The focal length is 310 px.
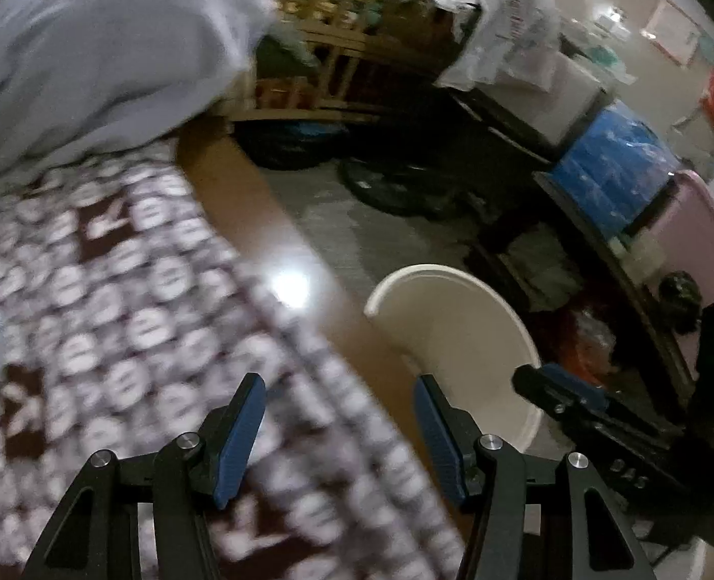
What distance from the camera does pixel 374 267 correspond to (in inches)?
35.70

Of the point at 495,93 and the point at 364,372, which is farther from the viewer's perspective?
the point at 495,93

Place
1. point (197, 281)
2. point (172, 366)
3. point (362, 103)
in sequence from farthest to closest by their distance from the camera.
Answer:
point (362, 103) → point (197, 281) → point (172, 366)

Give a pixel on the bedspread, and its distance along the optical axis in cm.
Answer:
[104, 305], 14.2 cm

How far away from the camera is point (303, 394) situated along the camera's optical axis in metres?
0.138

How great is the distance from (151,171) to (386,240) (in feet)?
2.759

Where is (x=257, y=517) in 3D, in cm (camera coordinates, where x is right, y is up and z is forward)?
(-4.4, -10.3, 11.0)

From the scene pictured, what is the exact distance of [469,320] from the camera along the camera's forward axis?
0.453 metres

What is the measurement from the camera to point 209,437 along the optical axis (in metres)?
0.075

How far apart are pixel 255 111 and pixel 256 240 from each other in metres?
0.797

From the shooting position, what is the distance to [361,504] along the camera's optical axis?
4.65 inches

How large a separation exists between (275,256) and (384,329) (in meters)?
0.275

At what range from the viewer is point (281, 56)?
30.2 cm

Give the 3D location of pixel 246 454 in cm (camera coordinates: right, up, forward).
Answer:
(-3.4, -5.1, 8.3)

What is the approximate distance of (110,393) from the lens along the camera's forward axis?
0.387ft

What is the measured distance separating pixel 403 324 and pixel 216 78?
406mm

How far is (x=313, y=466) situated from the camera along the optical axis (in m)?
0.128

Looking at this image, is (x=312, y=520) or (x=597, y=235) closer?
(x=312, y=520)
